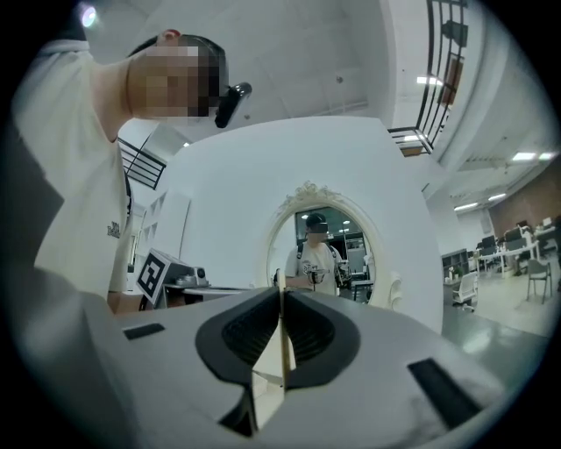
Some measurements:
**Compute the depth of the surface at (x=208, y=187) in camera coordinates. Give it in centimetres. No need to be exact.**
~109 centimetres.

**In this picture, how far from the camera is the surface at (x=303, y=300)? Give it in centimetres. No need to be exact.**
~9 centimetres.

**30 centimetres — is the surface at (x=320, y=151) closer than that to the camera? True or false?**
False.

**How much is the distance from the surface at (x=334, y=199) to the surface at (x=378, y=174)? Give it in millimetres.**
~238 millimetres.

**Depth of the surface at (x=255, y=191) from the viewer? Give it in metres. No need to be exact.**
~0.78 metres.

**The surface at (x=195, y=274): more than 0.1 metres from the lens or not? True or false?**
True.

